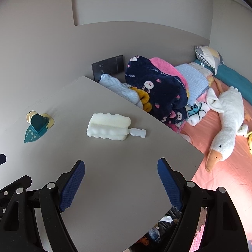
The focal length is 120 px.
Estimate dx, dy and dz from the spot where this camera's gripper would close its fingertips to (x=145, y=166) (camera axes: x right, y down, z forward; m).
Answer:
(0.039, 0.031, 0.073)

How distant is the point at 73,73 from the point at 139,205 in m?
0.469

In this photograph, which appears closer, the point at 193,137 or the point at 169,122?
the point at 169,122

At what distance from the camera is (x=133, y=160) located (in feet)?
0.686

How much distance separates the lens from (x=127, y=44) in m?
0.481

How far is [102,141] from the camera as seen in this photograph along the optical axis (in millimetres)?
235

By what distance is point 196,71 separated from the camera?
2.449 ft

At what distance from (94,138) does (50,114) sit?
175 mm

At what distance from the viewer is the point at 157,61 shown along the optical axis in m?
0.477

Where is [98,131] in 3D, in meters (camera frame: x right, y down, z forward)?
(-0.052, 0.010, 0.224)

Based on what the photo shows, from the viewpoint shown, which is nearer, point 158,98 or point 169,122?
point 158,98

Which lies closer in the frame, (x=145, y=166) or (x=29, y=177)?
(x=29, y=177)

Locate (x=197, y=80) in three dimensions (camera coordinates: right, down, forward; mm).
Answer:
(503, -321, 679)

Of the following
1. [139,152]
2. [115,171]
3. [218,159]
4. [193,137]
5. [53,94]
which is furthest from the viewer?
[193,137]

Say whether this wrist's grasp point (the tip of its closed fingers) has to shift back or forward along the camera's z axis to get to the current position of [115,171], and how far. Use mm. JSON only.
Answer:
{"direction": "forward", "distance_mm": 68}

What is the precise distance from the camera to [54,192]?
6.4cm

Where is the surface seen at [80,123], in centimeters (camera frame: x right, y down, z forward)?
(-10.8, -0.6, 26.7)

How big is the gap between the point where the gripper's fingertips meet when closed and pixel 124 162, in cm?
8.3

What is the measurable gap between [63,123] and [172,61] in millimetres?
985

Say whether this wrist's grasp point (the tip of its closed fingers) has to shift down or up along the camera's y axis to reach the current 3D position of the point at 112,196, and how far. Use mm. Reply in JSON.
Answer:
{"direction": "down", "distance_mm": 72}

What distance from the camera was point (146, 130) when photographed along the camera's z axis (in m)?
0.253

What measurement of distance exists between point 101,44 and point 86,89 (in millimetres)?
224

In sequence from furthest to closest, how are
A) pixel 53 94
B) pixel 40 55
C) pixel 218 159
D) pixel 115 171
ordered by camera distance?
pixel 218 159
pixel 53 94
pixel 40 55
pixel 115 171

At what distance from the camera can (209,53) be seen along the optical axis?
1.026 metres

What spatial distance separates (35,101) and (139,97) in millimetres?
389

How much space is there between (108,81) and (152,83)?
187 mm

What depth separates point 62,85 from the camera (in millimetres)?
395
